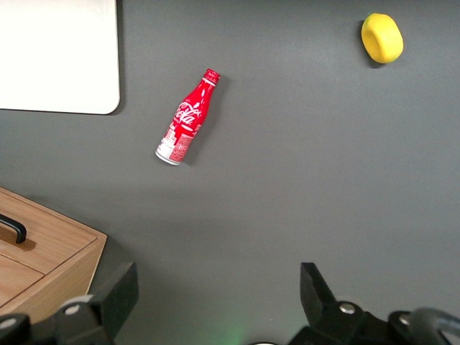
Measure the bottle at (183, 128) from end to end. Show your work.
Physical size ≈ 19.5 cm
Endpoints: (166, 162), (213, 70)
Size in pixels = √((213 − 166)² + (162 − 70)²) = 103 px
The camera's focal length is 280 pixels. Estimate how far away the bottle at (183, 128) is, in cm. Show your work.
Depth = focal length × physical size / size in pixels = 280 × 19.5 / 103 = 53.0 cm
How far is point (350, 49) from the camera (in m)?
0.500
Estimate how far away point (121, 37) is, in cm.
52.5
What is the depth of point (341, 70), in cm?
50.9
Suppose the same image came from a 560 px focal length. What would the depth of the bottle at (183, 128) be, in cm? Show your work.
Depth = focal length × physical size / size in pixels = 560 × 19.5 / 103 = 106.0 cm
